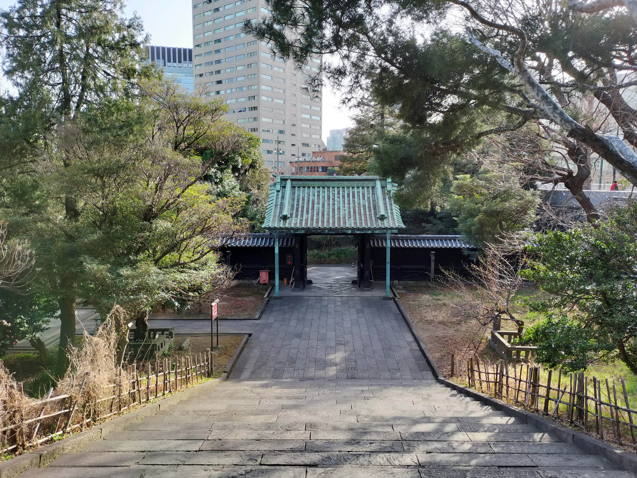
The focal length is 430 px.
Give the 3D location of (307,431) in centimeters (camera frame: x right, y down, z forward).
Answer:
(-13, 236, 532)

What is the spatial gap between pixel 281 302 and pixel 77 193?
9.86 meters

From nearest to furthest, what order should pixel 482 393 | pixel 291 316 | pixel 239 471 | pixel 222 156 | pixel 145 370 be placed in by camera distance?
pixel 239 471 → pixel 482 393 → pixel 145 370 → pixel 291 316 → pixel 222 156

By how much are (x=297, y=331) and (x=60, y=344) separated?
21.0ft

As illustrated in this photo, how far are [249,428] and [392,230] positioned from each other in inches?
487

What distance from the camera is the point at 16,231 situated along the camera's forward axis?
8219 mm

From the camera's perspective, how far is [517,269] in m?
18.1

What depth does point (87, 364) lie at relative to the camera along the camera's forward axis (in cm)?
555

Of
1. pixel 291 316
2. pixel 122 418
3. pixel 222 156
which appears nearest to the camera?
pixel 122 418

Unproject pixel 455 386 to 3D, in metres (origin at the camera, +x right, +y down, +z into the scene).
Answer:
(2.83, 3.04, 8.91)

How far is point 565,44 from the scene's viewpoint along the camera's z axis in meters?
7.37

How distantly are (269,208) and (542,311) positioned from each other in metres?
13.4

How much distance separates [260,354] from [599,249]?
8.58 m

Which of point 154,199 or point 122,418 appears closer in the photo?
point 122,418

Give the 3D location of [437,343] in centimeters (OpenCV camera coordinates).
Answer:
(337, 295, 1223)

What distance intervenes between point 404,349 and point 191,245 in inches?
249

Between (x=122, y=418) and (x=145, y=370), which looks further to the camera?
(x=145, y=370)

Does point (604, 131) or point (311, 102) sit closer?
point (604, 131)

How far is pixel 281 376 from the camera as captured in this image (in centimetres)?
1019

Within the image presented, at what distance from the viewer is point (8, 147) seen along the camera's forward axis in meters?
8.84

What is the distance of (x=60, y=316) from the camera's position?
415 inches

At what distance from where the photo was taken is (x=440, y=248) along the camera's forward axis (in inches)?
798

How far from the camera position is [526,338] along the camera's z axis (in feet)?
24.1
